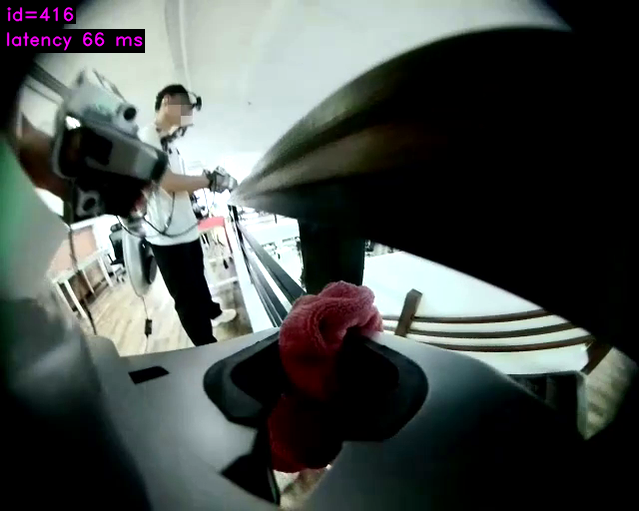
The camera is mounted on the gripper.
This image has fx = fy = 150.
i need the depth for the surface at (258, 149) Close to 3.48m.
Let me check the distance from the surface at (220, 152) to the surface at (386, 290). About 4.81m.
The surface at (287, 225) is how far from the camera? About 4.44m from the camera.
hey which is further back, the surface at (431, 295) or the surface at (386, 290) That would be the surface at (386, 290).
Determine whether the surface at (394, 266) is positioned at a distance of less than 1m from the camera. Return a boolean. false
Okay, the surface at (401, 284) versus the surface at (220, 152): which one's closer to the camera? The surface at (401, 284), it seems.
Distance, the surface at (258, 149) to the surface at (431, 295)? Around 4.81m.
